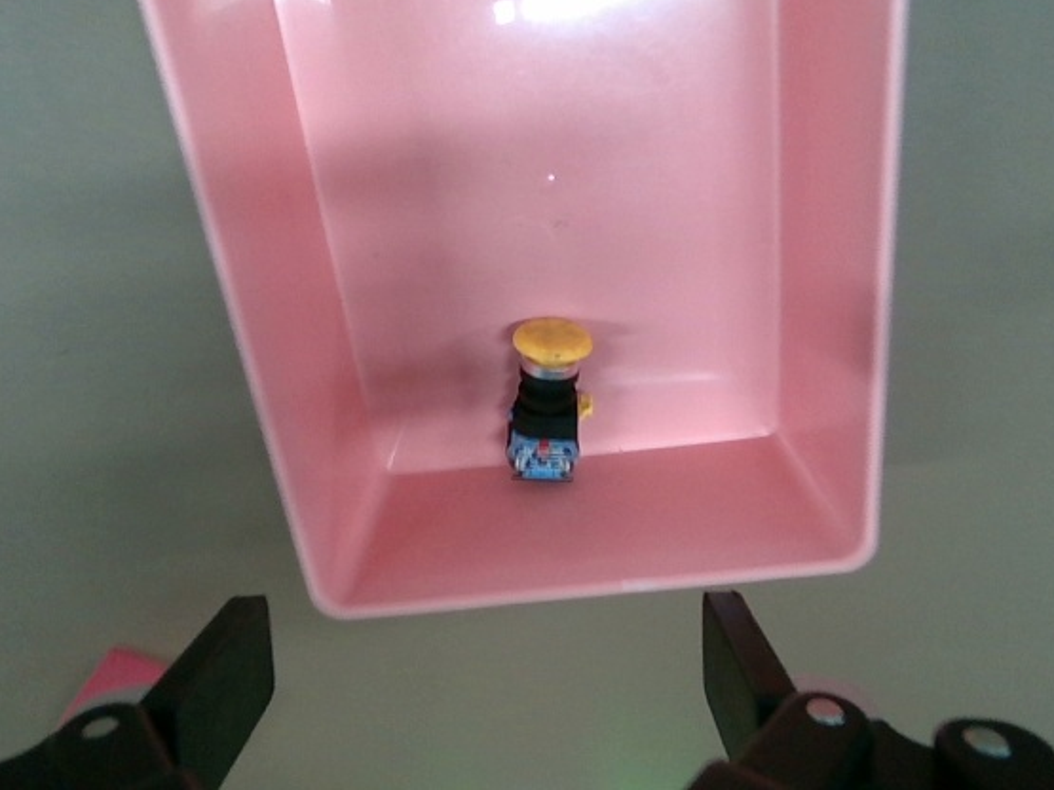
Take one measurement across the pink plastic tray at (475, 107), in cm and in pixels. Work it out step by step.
Physical size ~ 24.3 cm
Edge pixels: (211, 247), (889, 247)
Size in the image = 889 - 211 = 678 px
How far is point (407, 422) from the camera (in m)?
0.40
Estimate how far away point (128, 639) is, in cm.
45.7
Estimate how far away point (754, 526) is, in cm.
33.8
